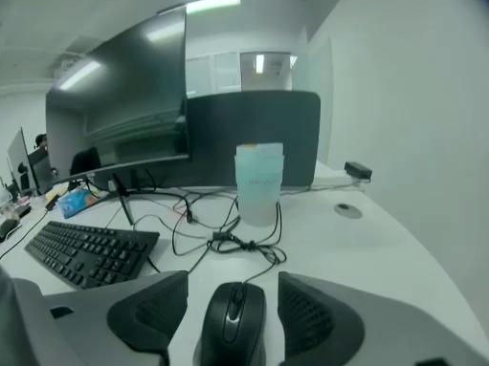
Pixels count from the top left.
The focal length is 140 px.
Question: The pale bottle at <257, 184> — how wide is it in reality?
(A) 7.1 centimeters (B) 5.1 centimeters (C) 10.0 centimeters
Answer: A

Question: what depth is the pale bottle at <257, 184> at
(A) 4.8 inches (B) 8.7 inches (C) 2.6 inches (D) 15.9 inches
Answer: B

